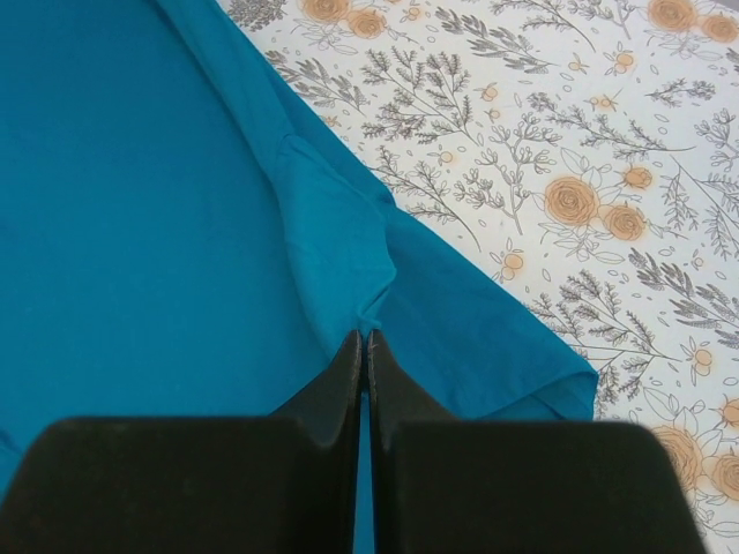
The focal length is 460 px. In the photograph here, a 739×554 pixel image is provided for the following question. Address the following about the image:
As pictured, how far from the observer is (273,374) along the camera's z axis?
297 millimetres

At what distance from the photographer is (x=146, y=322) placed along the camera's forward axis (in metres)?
0.309

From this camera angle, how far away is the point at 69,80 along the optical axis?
14.32 inches

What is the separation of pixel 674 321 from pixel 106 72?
1.542 feet

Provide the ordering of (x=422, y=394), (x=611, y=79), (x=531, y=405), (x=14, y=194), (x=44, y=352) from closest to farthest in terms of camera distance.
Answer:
(x=422, y=394)
(x=531, y=405)
(x=44, y=352)
(x=14, y=194)
(x=611, y=79)

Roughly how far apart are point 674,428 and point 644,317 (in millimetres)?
73

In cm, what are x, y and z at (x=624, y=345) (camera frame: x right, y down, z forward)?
(17.0, 4.3, 30.2)

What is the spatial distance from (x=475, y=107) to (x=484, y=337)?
0.185 m

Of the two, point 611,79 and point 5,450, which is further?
point 611,79

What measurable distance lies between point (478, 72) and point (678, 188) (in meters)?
0.175

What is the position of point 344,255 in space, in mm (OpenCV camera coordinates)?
(-15, -16, 279)

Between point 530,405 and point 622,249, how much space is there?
0.439 feet

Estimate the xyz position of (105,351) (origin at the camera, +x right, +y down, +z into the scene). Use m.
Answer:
(-0.178, 0.047, 0.303)

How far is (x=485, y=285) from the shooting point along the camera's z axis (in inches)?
11.50

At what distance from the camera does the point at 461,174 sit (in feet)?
1.108

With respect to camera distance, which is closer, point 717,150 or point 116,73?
point 717,150

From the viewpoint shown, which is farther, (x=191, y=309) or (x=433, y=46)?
(x=433, y=46)

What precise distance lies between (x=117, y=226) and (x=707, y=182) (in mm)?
436

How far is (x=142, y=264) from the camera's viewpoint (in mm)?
320

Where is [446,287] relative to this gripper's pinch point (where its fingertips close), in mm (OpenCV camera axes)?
(51, -15, 145)

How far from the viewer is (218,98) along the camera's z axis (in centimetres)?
35.4

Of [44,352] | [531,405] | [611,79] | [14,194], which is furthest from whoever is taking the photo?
[611,79]

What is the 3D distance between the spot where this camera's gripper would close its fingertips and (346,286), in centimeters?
12.2

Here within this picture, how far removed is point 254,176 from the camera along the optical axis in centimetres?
33.4

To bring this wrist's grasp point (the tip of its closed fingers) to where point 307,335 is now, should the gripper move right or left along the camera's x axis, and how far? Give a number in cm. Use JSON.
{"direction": "left", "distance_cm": 4.0}

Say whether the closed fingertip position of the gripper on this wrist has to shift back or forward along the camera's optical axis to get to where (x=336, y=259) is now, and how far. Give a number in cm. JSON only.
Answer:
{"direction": "forward", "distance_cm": 12.9}

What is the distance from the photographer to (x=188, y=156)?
342 millimetres
